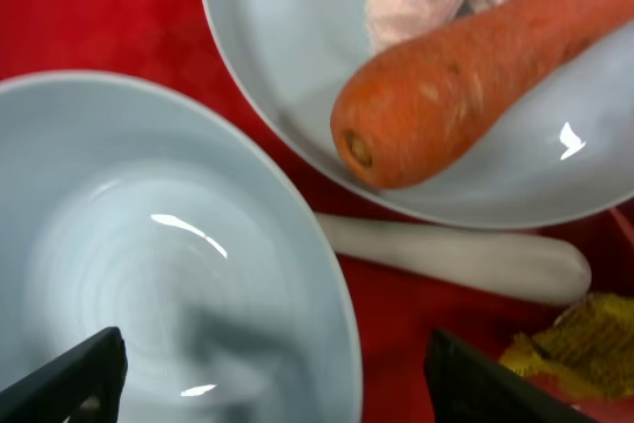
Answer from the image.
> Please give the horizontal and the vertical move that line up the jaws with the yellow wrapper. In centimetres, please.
Right 8.4 cm / down 0.4 cm
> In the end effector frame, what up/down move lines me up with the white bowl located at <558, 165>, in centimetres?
Up 2.8 cm
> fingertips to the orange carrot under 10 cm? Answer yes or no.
Yes
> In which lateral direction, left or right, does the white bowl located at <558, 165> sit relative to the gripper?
Right
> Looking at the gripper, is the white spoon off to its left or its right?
Right
